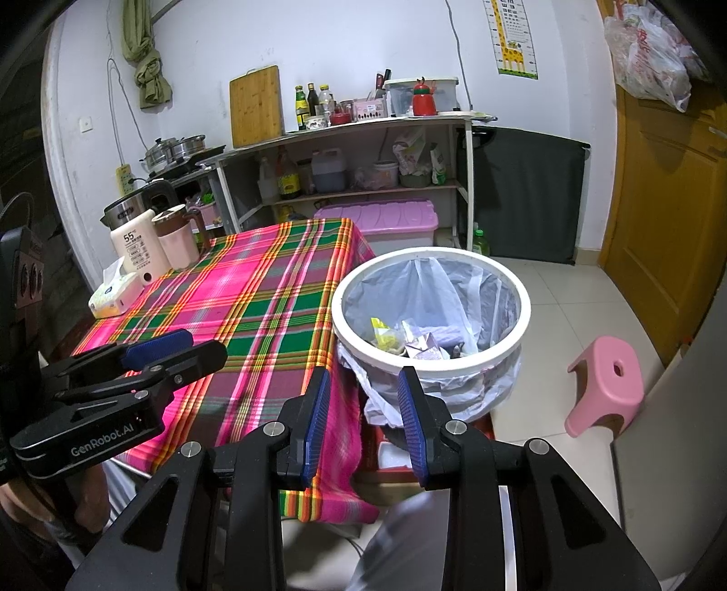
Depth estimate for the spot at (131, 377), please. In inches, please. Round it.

4 in.

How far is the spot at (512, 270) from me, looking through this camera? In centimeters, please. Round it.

123 cm.

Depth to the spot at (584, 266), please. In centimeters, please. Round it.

118 cm.

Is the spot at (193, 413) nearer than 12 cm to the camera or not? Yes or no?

No.

